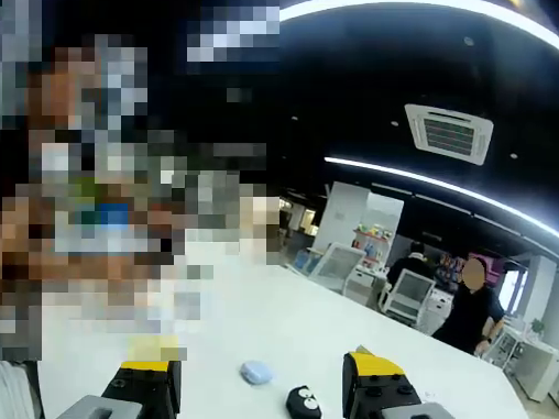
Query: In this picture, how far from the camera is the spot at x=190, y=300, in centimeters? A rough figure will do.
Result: Around 53 centimeters.
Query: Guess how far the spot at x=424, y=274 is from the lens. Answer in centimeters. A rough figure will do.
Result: About 212 centimeters.
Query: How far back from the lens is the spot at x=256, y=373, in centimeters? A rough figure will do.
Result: It's roughly 31 centimeters from the lens.
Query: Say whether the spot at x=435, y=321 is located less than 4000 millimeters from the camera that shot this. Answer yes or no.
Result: yes
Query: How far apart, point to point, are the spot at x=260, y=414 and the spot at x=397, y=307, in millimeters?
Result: They're about 2525 millimeters apart.
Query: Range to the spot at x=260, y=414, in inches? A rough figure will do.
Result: Depth: 9 inches.
